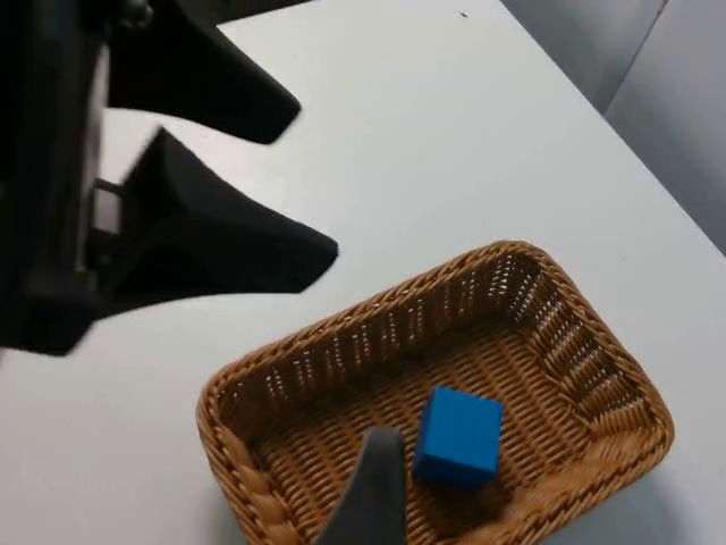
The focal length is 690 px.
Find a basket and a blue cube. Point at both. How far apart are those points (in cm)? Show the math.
Basket: pixel (226, 413), depth ~ 47.0 cm
Blue cube: pixel (458, 437), depth ~ 46.9 cm
Offset across the image ~ 15.8 cm
Depth offset = 47.0 - 46.9 = 0.1 cm
Straight-line distance = sqrt(offset across the image**2 + depth offset**2) = sqrt(15.8**2 + 0.1**2) = 15.8 cm
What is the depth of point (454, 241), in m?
0.63
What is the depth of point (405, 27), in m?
0.77
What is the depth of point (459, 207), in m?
0.65
